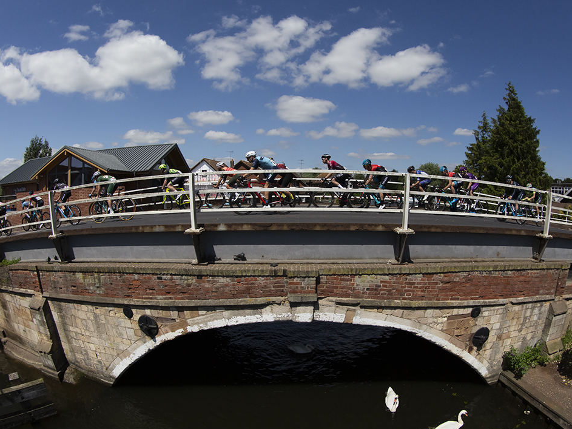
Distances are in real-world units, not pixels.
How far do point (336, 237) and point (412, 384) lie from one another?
16.0ft

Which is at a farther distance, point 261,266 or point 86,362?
point 86,362

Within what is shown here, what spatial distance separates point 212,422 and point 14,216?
18470 mm

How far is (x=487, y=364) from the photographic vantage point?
718cm

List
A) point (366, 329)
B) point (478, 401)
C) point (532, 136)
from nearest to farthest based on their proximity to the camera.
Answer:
point (478, 401) → point (366, 329) → point (532, 136)

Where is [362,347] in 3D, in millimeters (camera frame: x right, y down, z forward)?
(2435, 4227, 10752)

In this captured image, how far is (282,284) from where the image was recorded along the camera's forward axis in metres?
6.09

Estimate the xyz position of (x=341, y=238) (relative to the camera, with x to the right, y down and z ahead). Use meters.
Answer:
(1.02, 0.44, 6.24)

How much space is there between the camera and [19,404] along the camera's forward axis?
776 centimetres

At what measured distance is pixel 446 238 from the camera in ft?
21.0

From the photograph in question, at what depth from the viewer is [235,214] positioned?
356 inches

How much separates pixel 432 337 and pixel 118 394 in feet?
22.9

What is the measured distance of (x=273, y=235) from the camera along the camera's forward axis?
630cm

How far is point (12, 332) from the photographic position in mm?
9928

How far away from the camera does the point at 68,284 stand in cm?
758

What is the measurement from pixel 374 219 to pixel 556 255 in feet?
13.9

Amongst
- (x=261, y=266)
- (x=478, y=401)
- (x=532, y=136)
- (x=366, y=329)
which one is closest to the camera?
(x=261, y=266)

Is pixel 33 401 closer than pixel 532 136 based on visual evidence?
Yes

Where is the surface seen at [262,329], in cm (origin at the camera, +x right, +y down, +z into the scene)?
(-82, 417, 1259)

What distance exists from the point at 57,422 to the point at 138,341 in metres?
2.61

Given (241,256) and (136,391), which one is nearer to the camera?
(241,256)

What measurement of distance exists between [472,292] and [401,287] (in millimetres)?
1566

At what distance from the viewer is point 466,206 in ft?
36.1
